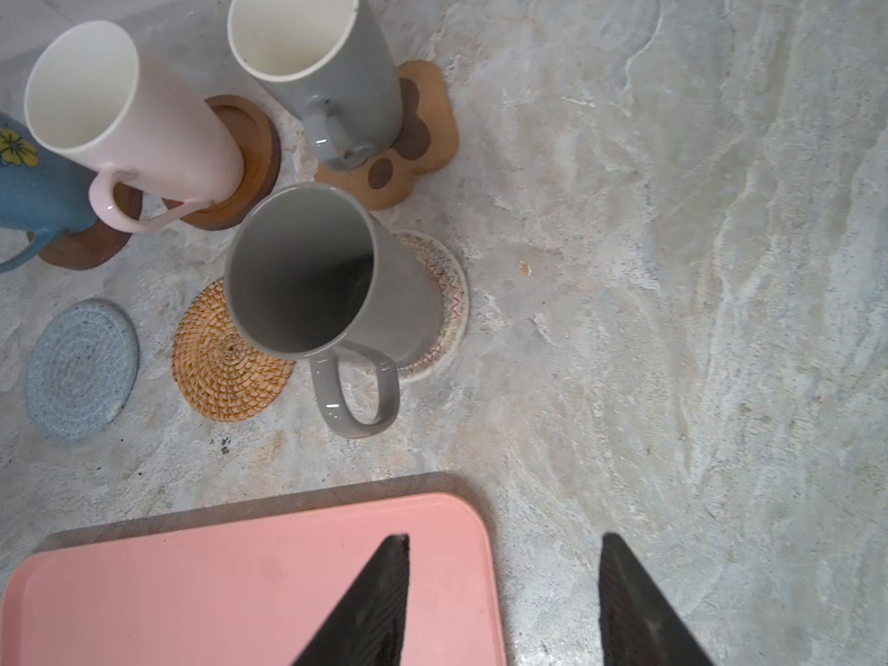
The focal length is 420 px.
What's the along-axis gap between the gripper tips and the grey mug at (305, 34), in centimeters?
Around 25.6 centimeters forward.
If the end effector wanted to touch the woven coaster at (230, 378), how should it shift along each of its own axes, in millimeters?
Move 201 millimeters left, 97 millimeters down and 215 millimeters forward.
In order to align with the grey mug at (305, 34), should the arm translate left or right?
left
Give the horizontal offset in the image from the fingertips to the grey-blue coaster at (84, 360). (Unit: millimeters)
Probably 336 millimeters left.
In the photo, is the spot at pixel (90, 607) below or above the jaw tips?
In the photo, the spot at pixel (90, 607) is below the jaw tips.
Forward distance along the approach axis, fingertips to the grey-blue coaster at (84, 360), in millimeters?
Close to 242 millimeters.
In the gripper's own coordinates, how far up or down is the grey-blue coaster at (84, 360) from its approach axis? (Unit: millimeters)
The gripper should go 97 millimeters down.
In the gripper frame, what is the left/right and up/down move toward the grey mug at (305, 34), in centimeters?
To center the grey mug at (305, 34) on the tool axis, the gripper moves 11.6 centimeters left and 11.9 centimeters up.
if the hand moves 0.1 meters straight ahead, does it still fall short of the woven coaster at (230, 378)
yes
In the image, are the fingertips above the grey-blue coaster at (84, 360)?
No.
